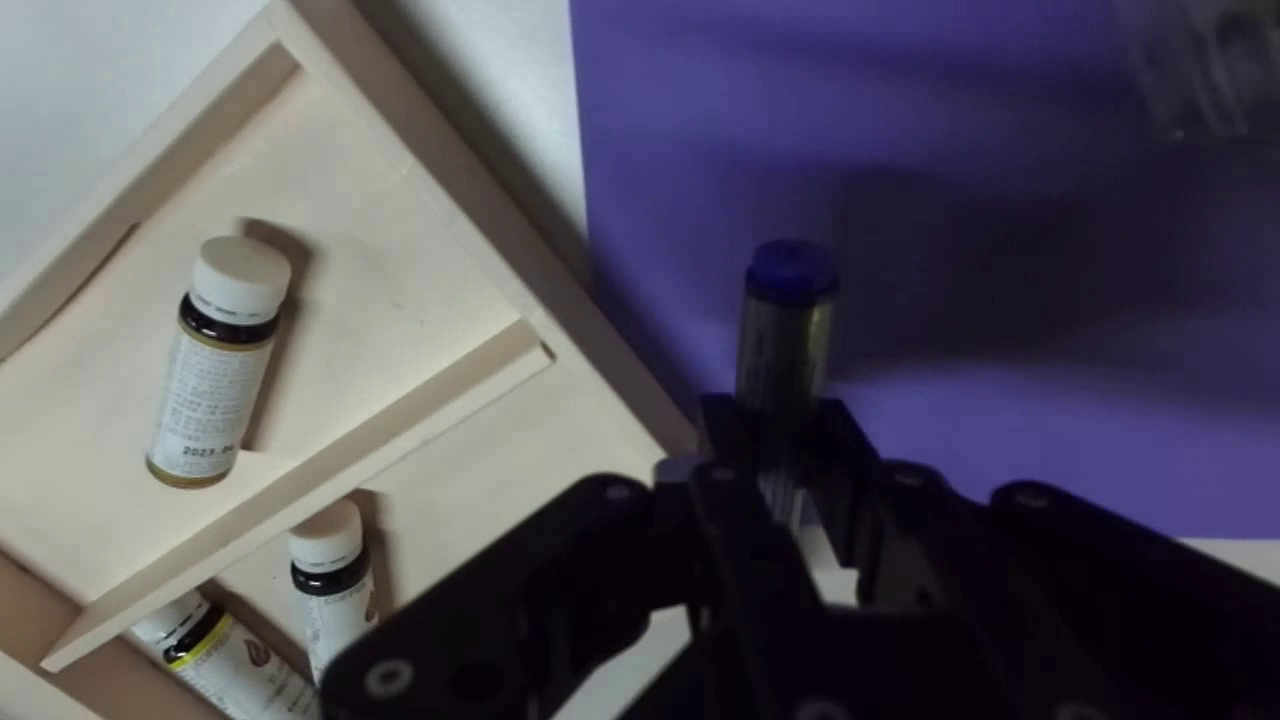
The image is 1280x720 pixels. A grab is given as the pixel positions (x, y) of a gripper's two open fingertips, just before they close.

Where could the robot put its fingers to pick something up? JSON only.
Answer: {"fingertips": [[158, 328], [306, 393]]}

